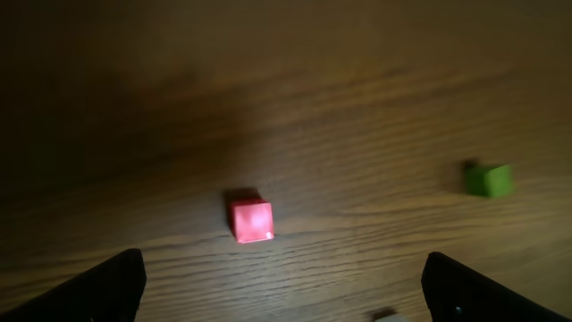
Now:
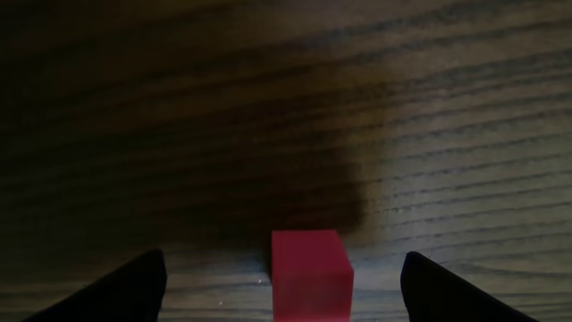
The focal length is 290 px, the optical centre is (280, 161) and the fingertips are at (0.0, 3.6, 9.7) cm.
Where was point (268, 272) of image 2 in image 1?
[230, 228]
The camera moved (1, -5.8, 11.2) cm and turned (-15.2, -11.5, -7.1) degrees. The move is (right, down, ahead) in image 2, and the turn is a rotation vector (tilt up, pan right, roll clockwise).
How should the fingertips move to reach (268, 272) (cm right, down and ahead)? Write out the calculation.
Match in image 1: (230, 228)
Lens distortion: small
Corrected for the turn = (230, 228) rotated by (15.2, 11.5, 7.1) degrees = (286, 147)
Disparity in y = 147 - 272 = -125 px
Pixels from centre = 147 - 161 = -14 px
Depth = (focal length * move down - pixels from centre * move ahead) / disparity = (290 * (-5.8) - (-14) * 11.2) / (-125) = (-1682 - (-156.8)) / (-125) = -1525.2 / (-125) = 12.2 cm
Right of the camera = (x - centre x) * depth / focal length = (268 - 280) * 12.2 / 290 = -0.5 cm
Down from the camera = (y - centre y) * depth / focal length = (272 - 161) * 12.2 / 290 = 4.7 cm
From the fingertips = (right, down, depth) - fingertips = (-0.5, 4.7, 12.2) - (0.0, 3.6, 9.7) = (-0.5, 1.1, 2.5) cm
Would closing now pinch that exact spot? no
